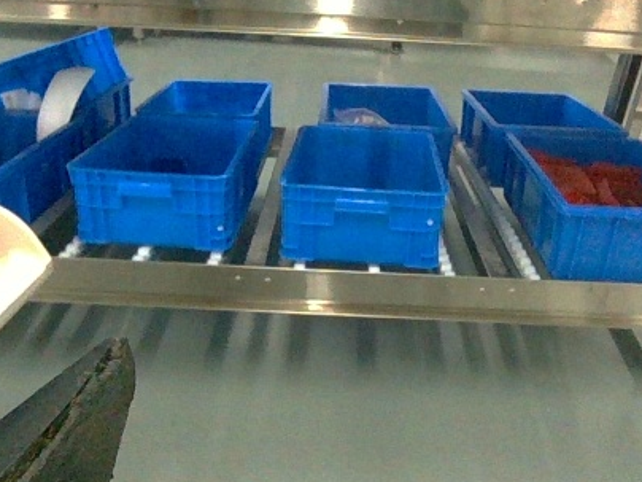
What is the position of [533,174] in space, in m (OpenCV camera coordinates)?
(0.444, -0.140, 1.318)

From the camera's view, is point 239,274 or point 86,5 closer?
point 86,5

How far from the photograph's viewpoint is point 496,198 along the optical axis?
1.67 meters

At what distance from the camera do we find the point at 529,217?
4.490 feet

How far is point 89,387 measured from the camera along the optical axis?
0.286ft

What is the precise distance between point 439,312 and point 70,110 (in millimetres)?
982

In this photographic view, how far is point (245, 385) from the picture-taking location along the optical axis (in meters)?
1.45

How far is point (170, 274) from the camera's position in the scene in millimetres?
1207

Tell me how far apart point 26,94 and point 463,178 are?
45.70 inches

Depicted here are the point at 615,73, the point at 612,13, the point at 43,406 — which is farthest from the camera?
the point at 615,73

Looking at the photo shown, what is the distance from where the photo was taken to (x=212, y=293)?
4.017 ft

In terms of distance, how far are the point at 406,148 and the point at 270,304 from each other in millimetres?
563

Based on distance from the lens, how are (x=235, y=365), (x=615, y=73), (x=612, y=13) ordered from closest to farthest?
(x=612, y=13) < (x=235, y=365) < (x=615, y=73)

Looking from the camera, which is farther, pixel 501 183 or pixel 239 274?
pixel 501 183

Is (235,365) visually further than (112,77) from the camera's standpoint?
No

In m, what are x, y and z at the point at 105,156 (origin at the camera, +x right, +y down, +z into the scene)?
(-0.471, -0.186, 1.401)

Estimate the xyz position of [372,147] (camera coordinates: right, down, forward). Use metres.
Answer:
(0.128, -0.232, 1.558)

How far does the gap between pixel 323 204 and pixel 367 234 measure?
0.346ft

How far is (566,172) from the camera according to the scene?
147.1cm

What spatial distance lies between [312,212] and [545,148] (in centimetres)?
70.1

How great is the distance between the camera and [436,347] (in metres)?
1.54

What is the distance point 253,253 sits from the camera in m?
1.26

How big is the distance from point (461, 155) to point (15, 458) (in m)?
1.89
